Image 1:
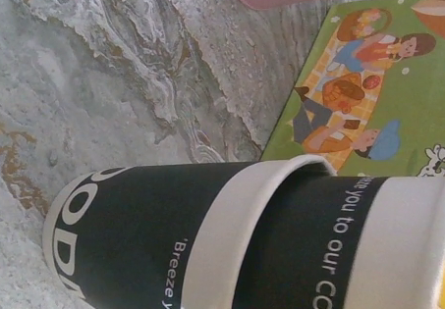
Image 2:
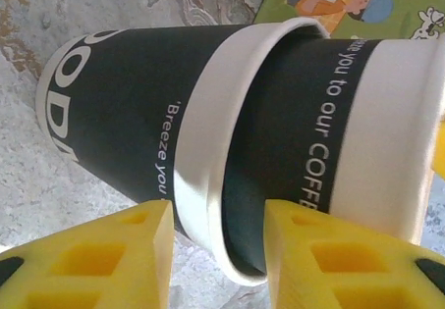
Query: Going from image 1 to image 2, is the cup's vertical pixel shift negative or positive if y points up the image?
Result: Positive
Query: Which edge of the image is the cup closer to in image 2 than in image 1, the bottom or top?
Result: Top
